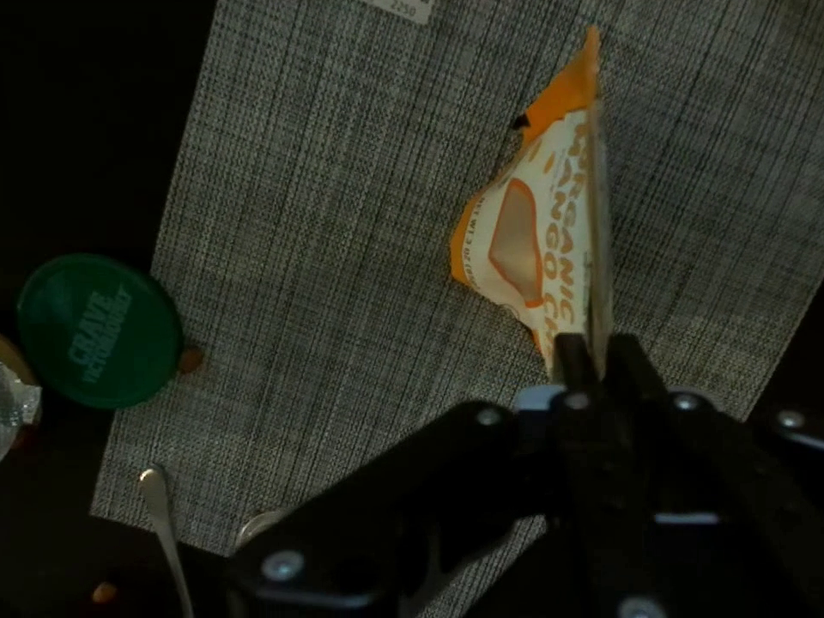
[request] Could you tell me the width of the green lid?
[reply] 9.0 cm.
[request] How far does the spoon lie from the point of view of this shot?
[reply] 37.8 cm.
